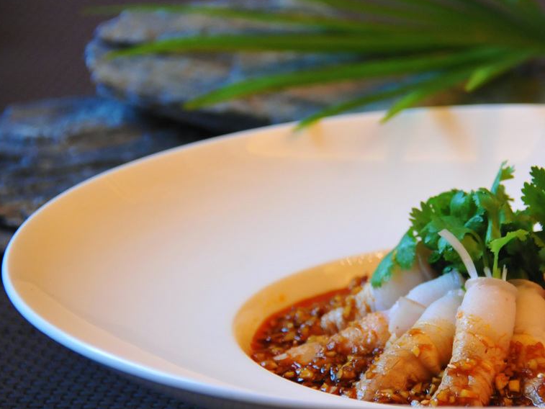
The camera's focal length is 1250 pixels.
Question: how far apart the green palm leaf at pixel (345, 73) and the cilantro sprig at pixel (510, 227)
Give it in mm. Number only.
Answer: 157

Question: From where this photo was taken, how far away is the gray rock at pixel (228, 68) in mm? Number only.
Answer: 572

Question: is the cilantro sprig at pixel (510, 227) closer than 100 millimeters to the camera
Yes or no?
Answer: No

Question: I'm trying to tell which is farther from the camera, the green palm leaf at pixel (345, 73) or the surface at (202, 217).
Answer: green palm leaf at pixel (345, 73)

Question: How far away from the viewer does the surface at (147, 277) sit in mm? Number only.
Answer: 358

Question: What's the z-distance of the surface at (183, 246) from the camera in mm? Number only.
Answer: 380

